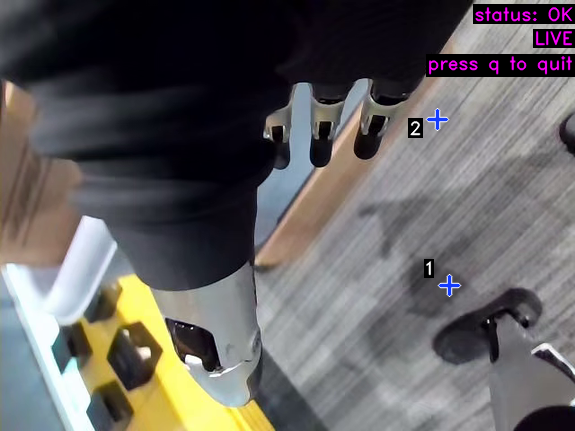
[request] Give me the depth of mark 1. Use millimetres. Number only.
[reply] 521
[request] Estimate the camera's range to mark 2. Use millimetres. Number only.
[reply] 534
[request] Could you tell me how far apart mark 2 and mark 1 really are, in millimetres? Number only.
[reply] 320
